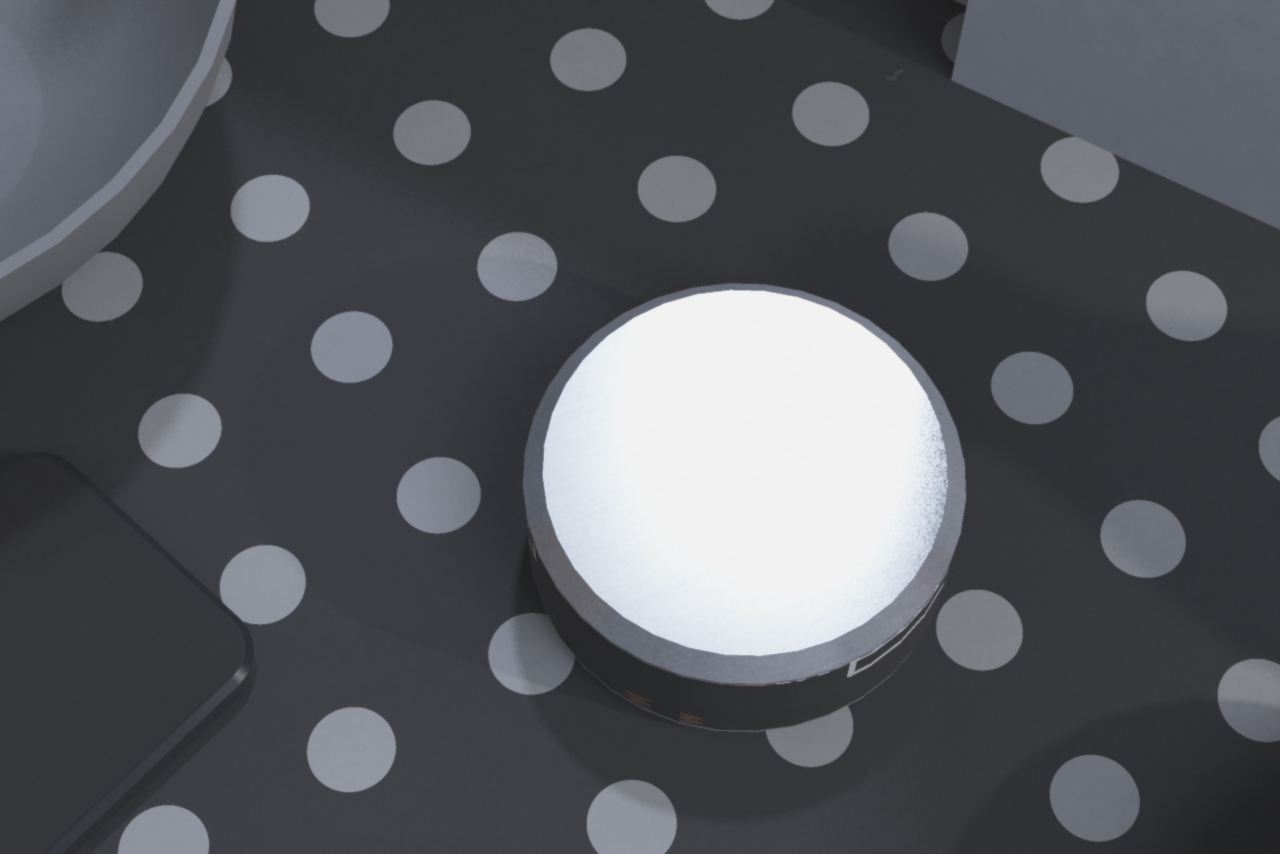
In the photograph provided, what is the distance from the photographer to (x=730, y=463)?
0.429m

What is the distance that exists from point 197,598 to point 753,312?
0.123 meters

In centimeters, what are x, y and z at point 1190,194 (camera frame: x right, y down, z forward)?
(12.2, -5.1, 49.7)

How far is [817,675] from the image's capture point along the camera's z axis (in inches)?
16.33

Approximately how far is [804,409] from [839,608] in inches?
1.64

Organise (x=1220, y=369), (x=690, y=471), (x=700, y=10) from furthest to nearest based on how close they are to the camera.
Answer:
1. (x=700, y=10)
2. (x=1220, y=369)
3. (x=690, y=471)

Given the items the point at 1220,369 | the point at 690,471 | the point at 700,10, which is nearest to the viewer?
the point at 690,471

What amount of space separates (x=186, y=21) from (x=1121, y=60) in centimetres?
19.9

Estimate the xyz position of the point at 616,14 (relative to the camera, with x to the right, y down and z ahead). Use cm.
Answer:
(-0.5, -9.5, 51.9)

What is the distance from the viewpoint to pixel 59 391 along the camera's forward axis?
475mm

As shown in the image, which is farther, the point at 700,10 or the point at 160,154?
the point at 700,10

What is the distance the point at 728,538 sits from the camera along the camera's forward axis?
0.422 meters

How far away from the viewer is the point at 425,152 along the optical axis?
50.2cm

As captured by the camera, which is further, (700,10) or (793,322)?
(700,10)

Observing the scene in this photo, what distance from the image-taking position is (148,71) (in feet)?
1.610

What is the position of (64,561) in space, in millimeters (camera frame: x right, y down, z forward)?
(-115, 27, 448)

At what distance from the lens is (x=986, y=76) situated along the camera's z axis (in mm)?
503

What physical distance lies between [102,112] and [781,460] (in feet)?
0.583

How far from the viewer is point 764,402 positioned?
434 millimetres

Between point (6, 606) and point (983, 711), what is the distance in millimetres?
194

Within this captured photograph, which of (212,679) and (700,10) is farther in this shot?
(700,10)

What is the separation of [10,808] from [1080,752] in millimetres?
206

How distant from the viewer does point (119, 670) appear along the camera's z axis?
438mm
